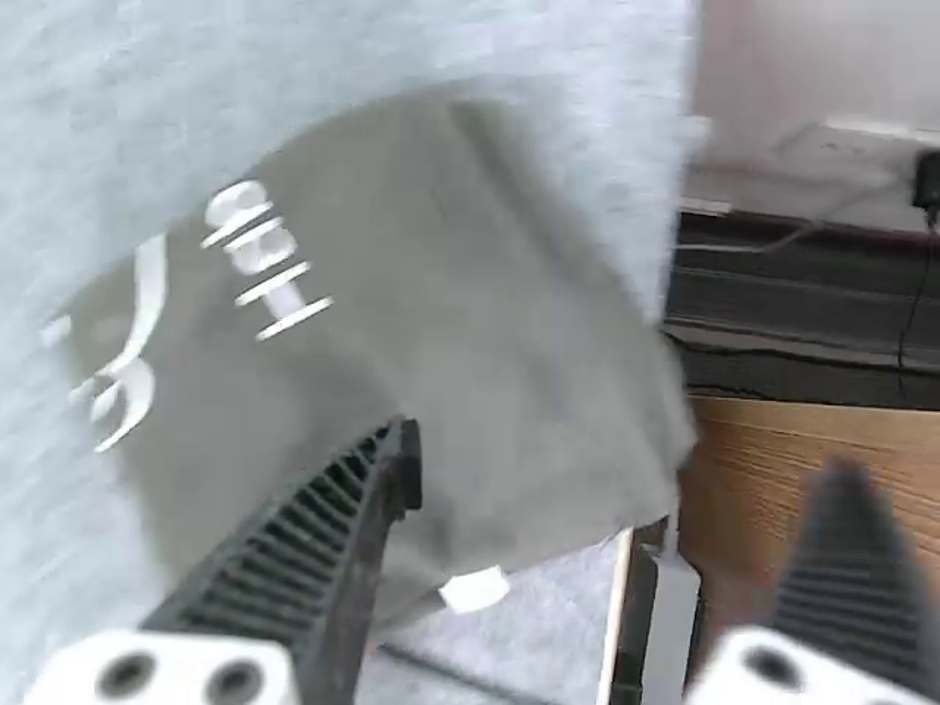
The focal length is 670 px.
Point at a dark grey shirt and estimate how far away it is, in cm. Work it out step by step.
Pixel: (439, 338)
Edge pixels: (143, 513), (605, 255)
Span in pixels = √((605 - 143)² + (513 - 255)²) = 529 px
Actual span ≈ 18.4 cm
Distance = focal length · actual span / span in pixels = 670 · 18.4 / 529 = 23.3 cm
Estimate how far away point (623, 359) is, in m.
0.219
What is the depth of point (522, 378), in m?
0.218
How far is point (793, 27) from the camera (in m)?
0.472
